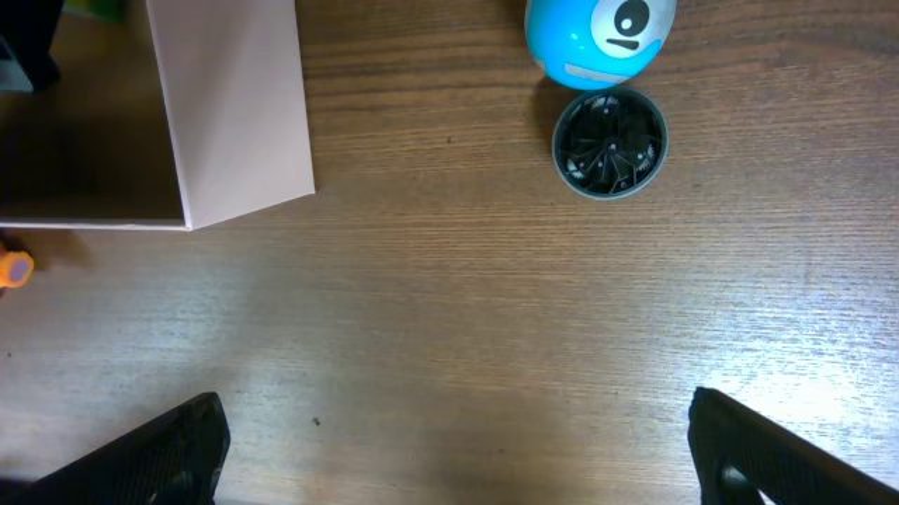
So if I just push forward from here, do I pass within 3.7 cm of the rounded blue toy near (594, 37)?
no

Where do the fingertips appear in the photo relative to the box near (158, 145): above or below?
The fingertips appear below the box near (158, 145) in the photo.

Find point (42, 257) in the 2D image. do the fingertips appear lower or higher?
In the 2D image, the fingertips appear lower than point (42, 257).

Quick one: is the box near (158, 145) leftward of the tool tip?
yes

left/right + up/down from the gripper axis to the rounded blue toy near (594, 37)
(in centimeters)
You'd move 5.6 cm to the right and 7.4 cm up.

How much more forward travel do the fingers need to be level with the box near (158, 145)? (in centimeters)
Around 22.5 cm to go.

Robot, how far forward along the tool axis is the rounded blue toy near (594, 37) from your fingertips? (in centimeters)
I'd say 12.0 cm.

